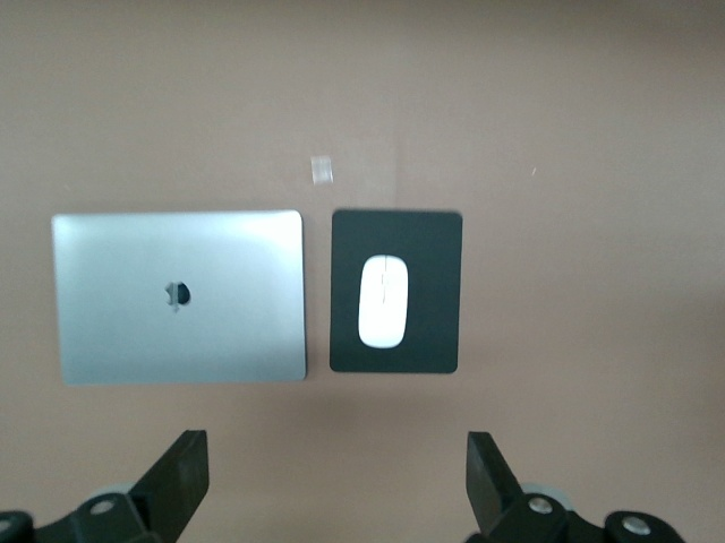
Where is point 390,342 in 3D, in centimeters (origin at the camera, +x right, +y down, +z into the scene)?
(3.1, 8.4, 55.9)

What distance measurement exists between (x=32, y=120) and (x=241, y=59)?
0.266 metres

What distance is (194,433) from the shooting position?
0.485 feet

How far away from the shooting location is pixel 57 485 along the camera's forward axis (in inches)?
22.29

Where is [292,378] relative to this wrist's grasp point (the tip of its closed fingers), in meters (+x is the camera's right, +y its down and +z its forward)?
(-0.082, 0.066, 0.389)

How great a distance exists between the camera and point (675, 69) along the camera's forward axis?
54.0cm

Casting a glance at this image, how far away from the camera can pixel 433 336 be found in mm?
560

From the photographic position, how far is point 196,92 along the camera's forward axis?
0.532 metres

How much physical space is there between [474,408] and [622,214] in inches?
12.30

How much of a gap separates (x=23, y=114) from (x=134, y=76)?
143mm

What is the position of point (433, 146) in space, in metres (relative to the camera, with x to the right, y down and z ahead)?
(0.083, -0.161, 0.542)

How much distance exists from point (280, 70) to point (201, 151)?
0.452 feet

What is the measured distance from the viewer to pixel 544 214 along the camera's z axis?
55.1 cm

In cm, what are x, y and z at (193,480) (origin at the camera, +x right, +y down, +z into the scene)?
(-5.5, 6.5, 13.8)

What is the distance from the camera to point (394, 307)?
55.6cm

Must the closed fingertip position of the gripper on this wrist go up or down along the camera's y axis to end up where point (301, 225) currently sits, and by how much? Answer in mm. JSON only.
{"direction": "up", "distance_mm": 125}

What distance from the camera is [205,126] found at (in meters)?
0.535

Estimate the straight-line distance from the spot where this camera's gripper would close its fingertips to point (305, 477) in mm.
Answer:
460

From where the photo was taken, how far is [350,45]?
531 mm

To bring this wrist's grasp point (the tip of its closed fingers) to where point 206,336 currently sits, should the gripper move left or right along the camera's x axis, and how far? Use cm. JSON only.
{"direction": "left", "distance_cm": 18.9}

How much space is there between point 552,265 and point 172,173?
48.8 cm
